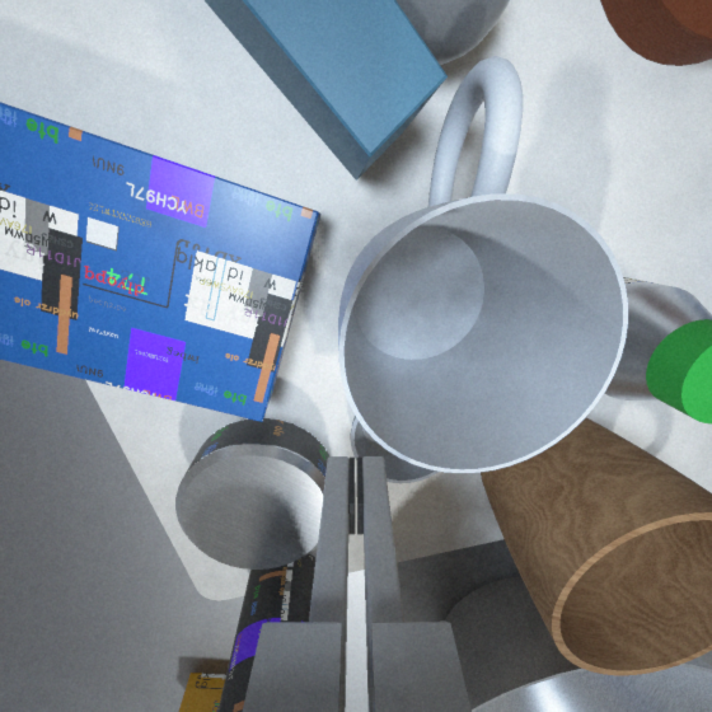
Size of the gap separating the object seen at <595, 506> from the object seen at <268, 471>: 9.0 centimetres
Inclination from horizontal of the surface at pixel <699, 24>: 1°
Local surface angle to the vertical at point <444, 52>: 8°
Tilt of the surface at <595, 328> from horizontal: 90°
